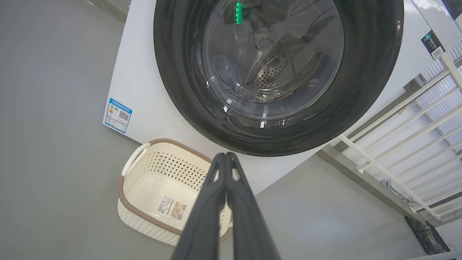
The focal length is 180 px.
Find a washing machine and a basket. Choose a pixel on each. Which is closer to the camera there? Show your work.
Washing machine: pixel (249, 77), depth ≈ 41.2 cm
Basket: pixel (166, 169), depth ≈ 52.4 cm
Comparison: 41.2 < 52.4
Answer: washing machine
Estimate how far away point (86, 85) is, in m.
0.573
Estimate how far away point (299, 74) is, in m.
0.393
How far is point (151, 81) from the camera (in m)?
0.417
